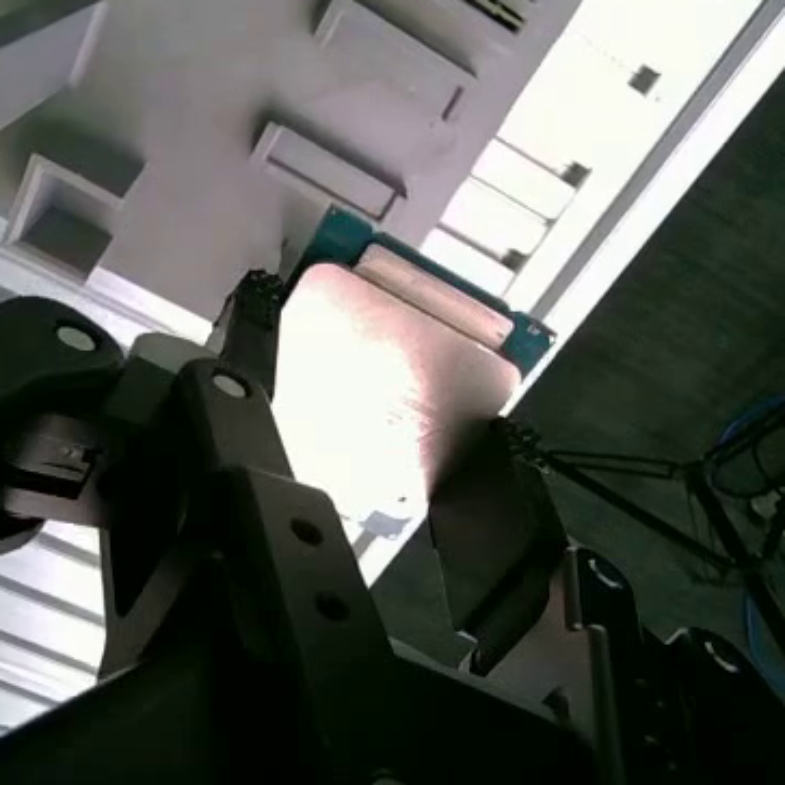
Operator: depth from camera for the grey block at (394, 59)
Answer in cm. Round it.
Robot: From the viewpoint of this photo, the grey block at (394, 59) is 29cm away.
